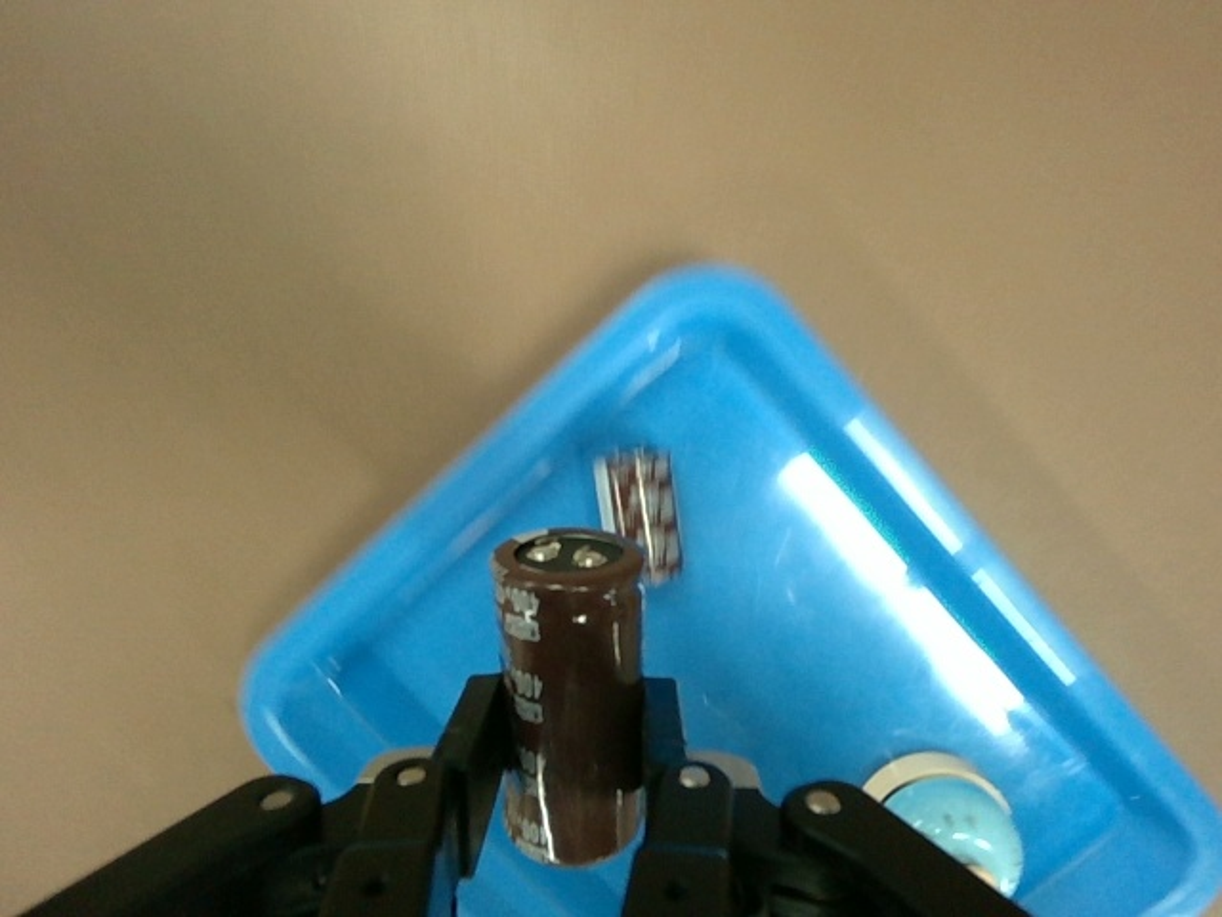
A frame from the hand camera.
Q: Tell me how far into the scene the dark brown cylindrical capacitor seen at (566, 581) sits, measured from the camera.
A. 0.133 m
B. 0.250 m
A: A. 0.133 m
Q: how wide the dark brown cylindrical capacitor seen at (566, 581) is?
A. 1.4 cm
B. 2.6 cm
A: B. 2.6 cm
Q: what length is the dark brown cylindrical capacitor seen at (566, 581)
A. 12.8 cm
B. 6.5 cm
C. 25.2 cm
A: B. 6.5 cm
